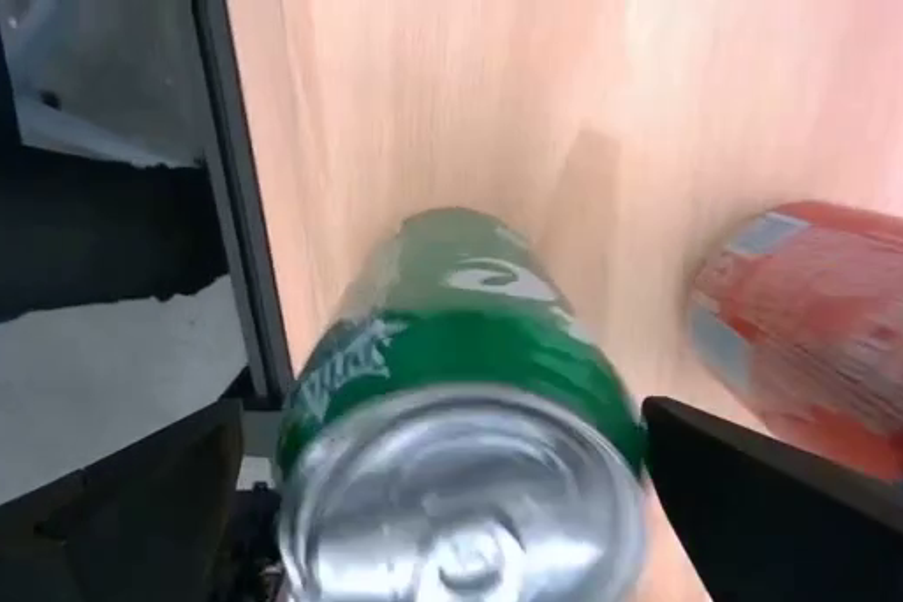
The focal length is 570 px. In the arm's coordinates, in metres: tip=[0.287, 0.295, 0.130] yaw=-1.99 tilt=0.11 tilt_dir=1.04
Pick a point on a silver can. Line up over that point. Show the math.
Silver can: at (463, 521)
Where the gripper would land: (449, 417)
Gap right in the image ≈ 0.003 m
Gap up in the image ≈ -0.001 m
Image right, in the arm's axes = (cos(yaw), sin(yaw)) = (cos(-1.99), sin(-1.99)) = (-0.407, -0.913)
Image up, in the arm's axes = (-sin(yaw), cos(yaw)) = (0.913, -0.407)
Move = gap right × image right + gap up × image up = 0.003 × (-0.407, -0.913) + (-0.001) × (0.913, -0.407) = (-0.002, -0.002) m
Goal = tip + move = (0.287, 0.295) + (-0.002, -0.002) = (0.285, 0.293) m
Length of the move = √((-0.002)² + (-0.002)²) = 0.003 m
Lined up to begin with (within 0.02 m)? 0.003 < 0.02, so yes
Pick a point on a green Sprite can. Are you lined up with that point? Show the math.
Green Sprite can: at (463, 437)
Where the gripper would land: (449, 417)
Gap right in the image ≈ 0.001 m
Gap up in the image ≈ 0.012 m, ignoring height (the point only appears below the landing spot because of the viewpoint)
Image right, in the arm's axes = (cos(yaw), sin(yaw)) = (cos(-1.99), sin(-1.99)) = (-0.407, -0.913)
Image up, in the arm's axes = (-sin(yaw), cos(yaw)) = (0.913, -0.407)
Move = gap right × image right + gap up × image up = 0.001 × (-0.407, -0.913) + 0.012 × (0.913, -0.407) = (0.011, -0.006) m
Goal = tip + move = (0.287, 0.295) + (0.011, -0.006) = (0.298, 0.289) m
Length of the move = √(0.011² + (-0.006)²) = 0.013 m
Lined up (within 0.02 m)? 0.013 < 0.02, so yes
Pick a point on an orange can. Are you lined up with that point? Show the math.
Orange can: at (828, 293)
Where the gripper would land: (449, 417)
Gap right in the image ≈ 0.083 m
Gap up in the image ≈ 0.018 m
Image right, in the arm's axes = (cos(yaw), sin(yaw)) = (cos(-1.99), sin(-1.99)) = (-0.407, -0.913)
Image up, in the arm's axes = (-sin(yaw), cos(yaw)) = (0.913, -0.407)
Move = gap right × image right + gap up × image up = 0.083 × (-0.407, -0.913) + 0.018 × (0.913, -0.407) = (-0.017, -0.083) m
Goal = tip + move = (0.287, 0.295) + (-0.017, -0.083) = (0.270, 0.212) m
Length of the move = √((-0.017)² + (-0.083)²) = 0.085 m
Lined up (within 0.02 m)? 0.085 ≥ 0.02, so no
